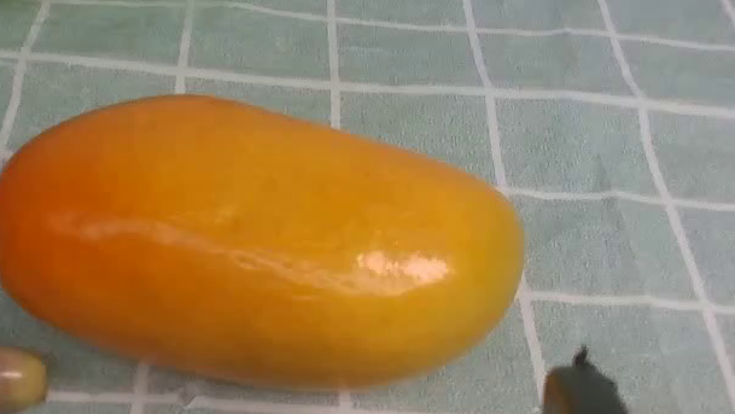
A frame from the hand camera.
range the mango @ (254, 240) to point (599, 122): 16.1 cm
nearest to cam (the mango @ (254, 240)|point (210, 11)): the mango @ (254, 240)
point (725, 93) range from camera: 35.9 cm
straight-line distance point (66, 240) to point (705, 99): 22.2 cm
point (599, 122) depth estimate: 34.1 cm
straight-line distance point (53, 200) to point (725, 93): 23.0 cm
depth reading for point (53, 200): 21.5 cm
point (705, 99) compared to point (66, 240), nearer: point (66, 240)
